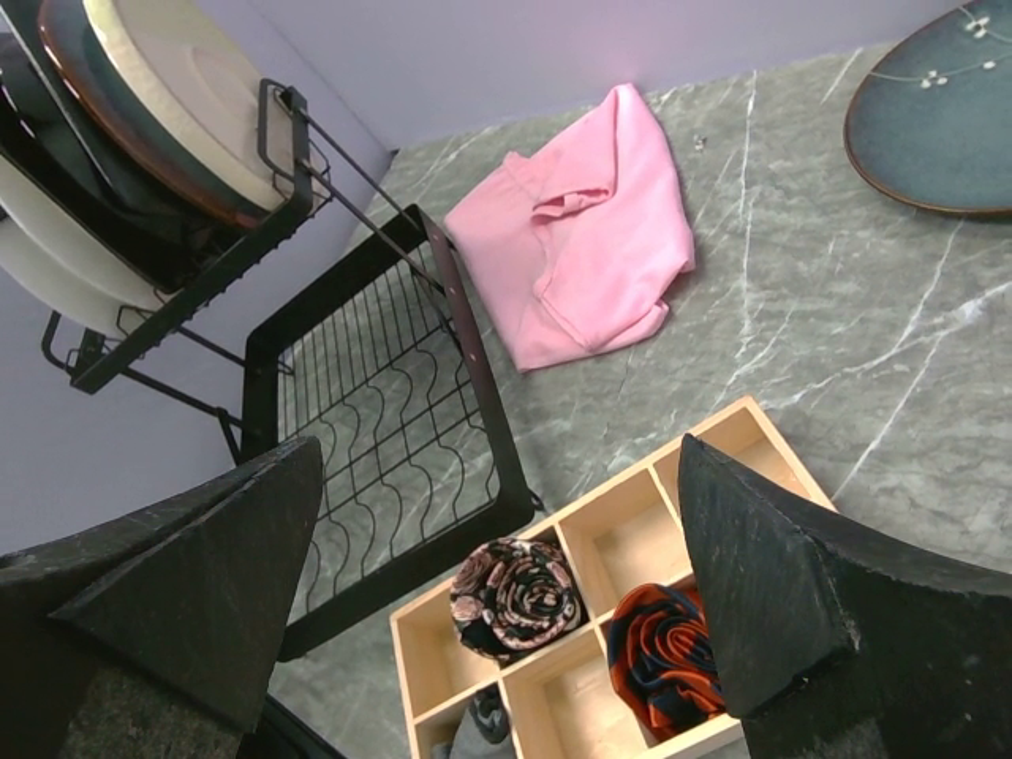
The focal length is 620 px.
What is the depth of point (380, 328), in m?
0.715
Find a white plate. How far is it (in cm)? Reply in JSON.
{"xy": [29, 206], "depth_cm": 40.8}
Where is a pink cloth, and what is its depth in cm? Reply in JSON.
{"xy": [574, 236], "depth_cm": 59.8}
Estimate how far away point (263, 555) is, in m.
0.116
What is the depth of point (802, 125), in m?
0.540
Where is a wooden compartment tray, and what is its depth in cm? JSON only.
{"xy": [620, 538], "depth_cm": 45.0}
